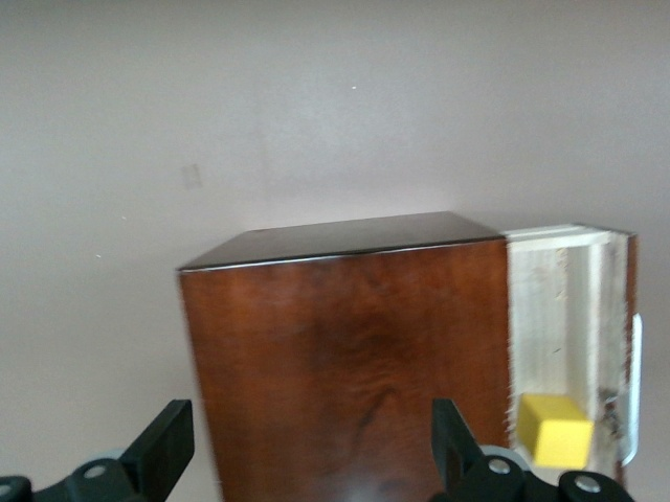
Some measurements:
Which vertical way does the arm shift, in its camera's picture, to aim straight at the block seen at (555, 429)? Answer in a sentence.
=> Nudge it down.
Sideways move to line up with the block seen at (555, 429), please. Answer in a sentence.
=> It comes to 210 millimetres to the right.
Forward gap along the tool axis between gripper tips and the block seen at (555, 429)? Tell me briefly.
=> About 197 millimetres.
